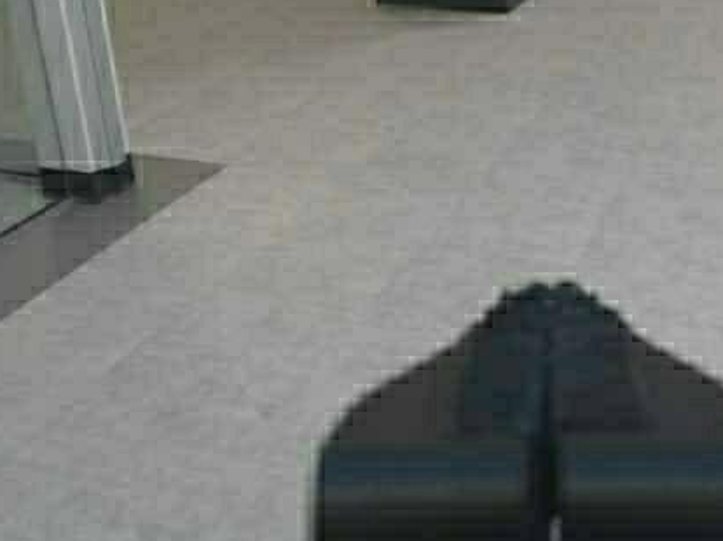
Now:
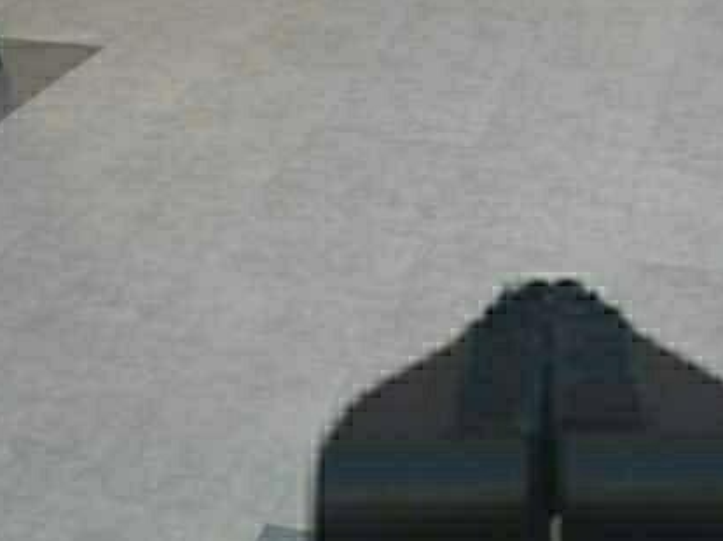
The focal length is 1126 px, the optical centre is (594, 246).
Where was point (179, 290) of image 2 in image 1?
[295, 392]
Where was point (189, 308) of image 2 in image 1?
[304, 409]
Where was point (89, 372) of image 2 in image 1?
[211, 465]
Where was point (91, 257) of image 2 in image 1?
[214, 358]
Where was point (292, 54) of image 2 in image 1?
[403, 176]
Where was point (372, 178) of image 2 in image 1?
[478, 294]
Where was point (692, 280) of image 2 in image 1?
out of view
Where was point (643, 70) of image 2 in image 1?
out of view
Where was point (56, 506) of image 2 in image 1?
out of view
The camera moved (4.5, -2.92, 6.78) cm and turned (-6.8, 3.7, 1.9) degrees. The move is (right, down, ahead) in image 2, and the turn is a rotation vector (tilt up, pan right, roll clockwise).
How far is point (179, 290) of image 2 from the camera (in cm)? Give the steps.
Same point in image 1: (295, 392)
Lens distortion: small
Corrected for the turn = (295, 392) rotated by (6.8, -3.7, -1.9) degrees = (222, 270)
Shift in x = 222 - 179 = 43 px
Pixels from centre = 222 - 594 = -372 px
Depth = (focal length · move right - pixels from centre · move ahead) / shift = (1126 · 4.5 - (-372) · 6.78) / 43 = (5067 - (-2522.16)) / 43 = 7589.16 / 43 = 176.5 cm
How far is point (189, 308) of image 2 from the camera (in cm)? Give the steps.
Same point in image 1: (304, 409)
Lens distortion: small
Corrected for the turn = (304, 409) rotated by (6.8, -3.7, -1.9) degrees = (232, 287)
Shift in x = 232 - 189 = 43 px
Pixels from centre = 232 - 594 = -362 px
Depth = (focal length · move right - pixels from centre · move ahead) / shift = (1126 · 4.5 - (-362) · 6.78) / 43 = (5067 - (-2454.36)) / 43 = 7521.36 / 43 = 174.9 cm
